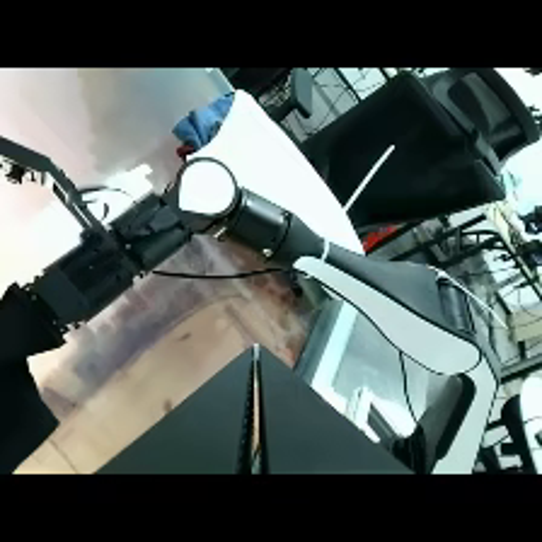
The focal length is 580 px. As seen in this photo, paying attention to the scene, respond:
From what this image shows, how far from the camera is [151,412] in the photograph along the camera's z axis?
2.044ft

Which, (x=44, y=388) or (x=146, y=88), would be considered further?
(x=146, y=88)

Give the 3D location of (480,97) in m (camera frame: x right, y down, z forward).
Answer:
(0.573, -0.460, 1.464)

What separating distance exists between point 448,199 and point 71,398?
128.0cm

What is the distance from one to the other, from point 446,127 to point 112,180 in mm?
906

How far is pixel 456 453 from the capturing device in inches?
27.50

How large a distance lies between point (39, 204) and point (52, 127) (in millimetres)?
123

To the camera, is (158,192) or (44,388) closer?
(44,388)

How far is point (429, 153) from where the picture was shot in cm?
142.9

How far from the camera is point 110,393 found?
0.592 m

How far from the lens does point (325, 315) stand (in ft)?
3.307

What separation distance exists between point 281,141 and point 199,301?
0.987 feet

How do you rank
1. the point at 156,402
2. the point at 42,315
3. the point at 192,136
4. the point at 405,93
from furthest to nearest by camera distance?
the point at 405,93
the point at 192,136
the point at 156,402
the point at 42,315

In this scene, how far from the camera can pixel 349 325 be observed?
1062 millimetres

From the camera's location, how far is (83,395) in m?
0.567

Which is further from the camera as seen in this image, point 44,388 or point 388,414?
point 388,414

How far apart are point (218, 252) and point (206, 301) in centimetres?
9.9

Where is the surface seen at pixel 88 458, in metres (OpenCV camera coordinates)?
(-0.152, 0.166, 0.539)

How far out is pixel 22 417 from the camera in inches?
19.01

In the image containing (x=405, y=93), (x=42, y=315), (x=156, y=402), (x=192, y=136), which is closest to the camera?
(x=42, y=315)

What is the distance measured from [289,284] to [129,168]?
33.2 cm

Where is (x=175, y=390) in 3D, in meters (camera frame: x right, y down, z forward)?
(-0.088, 0.126, 0.664)

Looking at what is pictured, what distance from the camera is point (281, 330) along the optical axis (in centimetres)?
88.5
